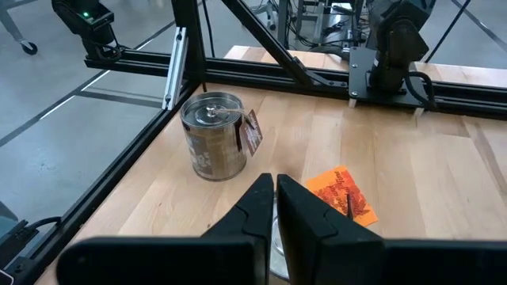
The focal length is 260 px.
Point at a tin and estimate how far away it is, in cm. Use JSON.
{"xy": [212, 137], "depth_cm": 29.0}
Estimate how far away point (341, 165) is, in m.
0.353
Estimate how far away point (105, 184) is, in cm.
33.7
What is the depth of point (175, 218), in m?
0.301
